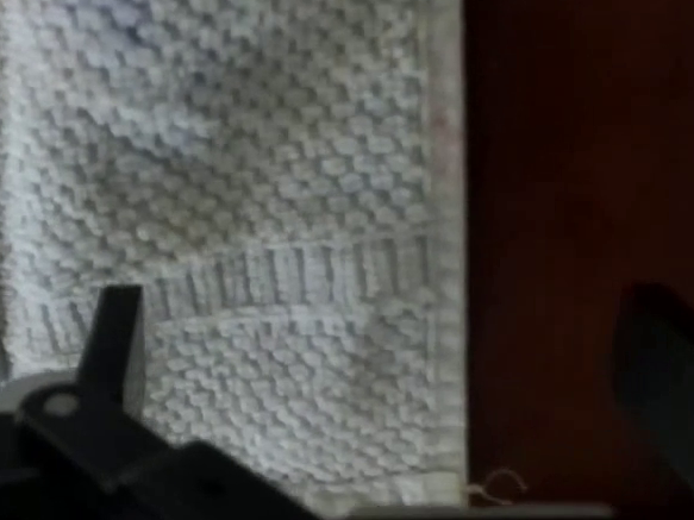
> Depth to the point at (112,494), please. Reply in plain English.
The range from the camera to the point at (112,494) is 3.6in.
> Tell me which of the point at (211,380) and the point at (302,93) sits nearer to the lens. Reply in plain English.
Between the point at (211,380) and the point at (302,93), the one closer to the camera is the point at (302,93).
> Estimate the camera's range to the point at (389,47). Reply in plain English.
The distance between the lens and the point at (389,47) is 6.1in.
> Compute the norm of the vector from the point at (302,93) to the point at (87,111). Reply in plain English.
Going straight from the point at (302,93) to the point at (87,111) covers 1.6in.
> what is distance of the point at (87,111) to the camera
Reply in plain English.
The scene depth at the point at (87,111) is 6.1in.
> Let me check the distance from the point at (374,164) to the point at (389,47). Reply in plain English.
Straight-line distance, the point at (374,164) to the point at (389,47): 0.9in.
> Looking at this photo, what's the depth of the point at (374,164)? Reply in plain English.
The distance from the camera to the point at (374,164) comes out to 6.5in.
